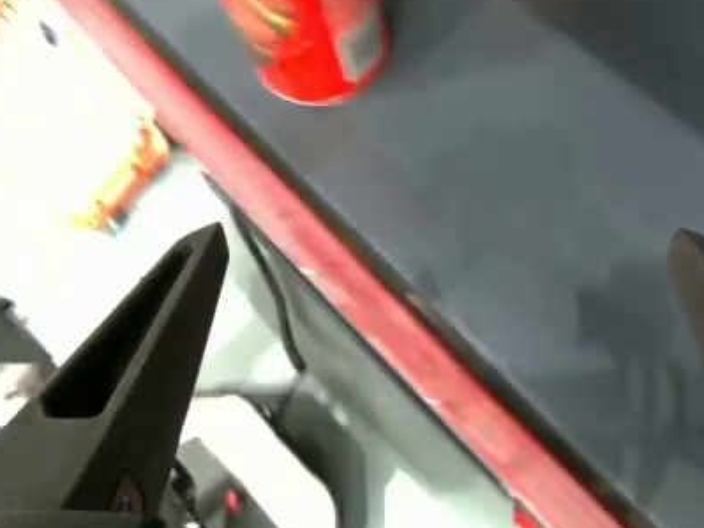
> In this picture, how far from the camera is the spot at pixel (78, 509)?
I'd say 71 mm.
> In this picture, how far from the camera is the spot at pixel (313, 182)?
I'd say 284 mm.
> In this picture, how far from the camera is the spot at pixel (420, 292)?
I'd say 258 mm.
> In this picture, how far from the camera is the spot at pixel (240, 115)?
I'd say 304 mm.
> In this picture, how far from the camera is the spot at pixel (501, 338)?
I'd say 245 mm.
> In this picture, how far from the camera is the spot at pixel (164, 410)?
I'd say 95 mm.
